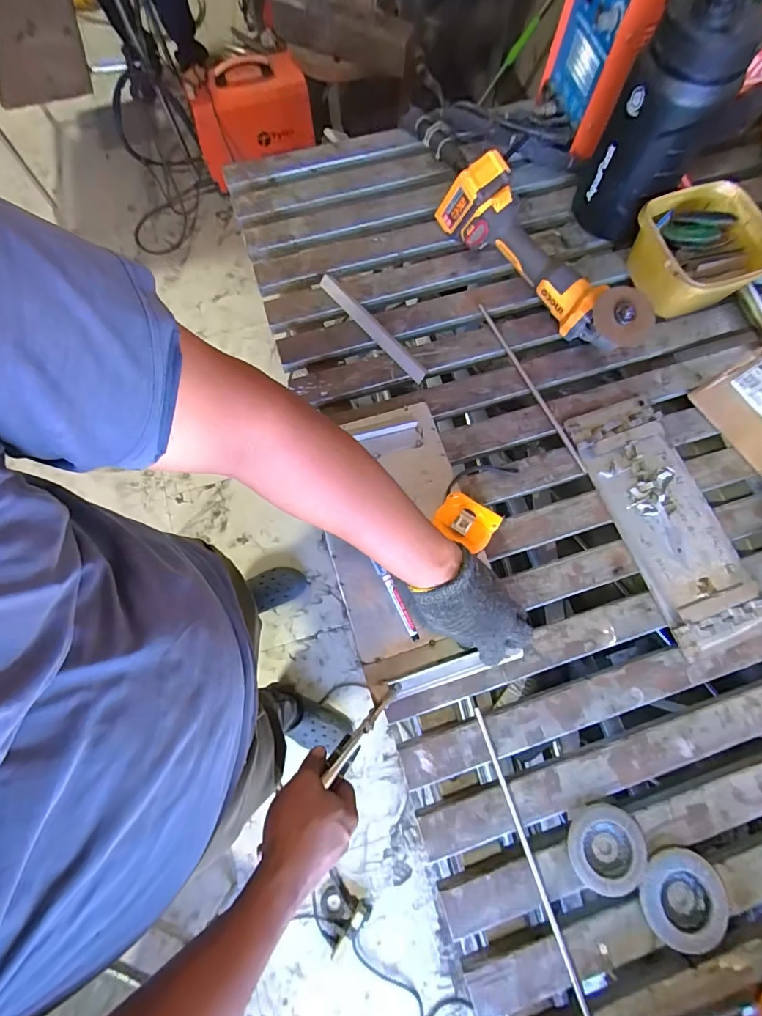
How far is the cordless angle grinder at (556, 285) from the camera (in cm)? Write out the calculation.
Opposite edges: (459, 170), (636, 346)
Actual span ~ 37.8 cm
Span in the image = sqrt((636 - 459)**2 + (346 - 170)**2) = 250 px
Focal length ~ 430 px
Distance from the camera = focal length * actual span / span in the image = 430 * 37.8 / 250 = 65.0 cm
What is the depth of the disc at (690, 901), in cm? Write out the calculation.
Opposite edges: (683, 847), (683, 955)
Actual span ~ 12.0 cm
Span in the image = 955 - 847 = 108 px
Distance from the camera = focal length * actual span / span in the image = 430 * 12.0 / 108 = 47.8 cm
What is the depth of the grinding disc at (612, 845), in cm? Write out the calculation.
Opposite edges: (607, 803), (607, 898)
Actual span ~ 10.9 cm
Span in the image = 898 - 803 = 95 px
Distance from the camera = focal length * actual span / span in the image = 430 * 10.9 / 95 = 49.3 cm
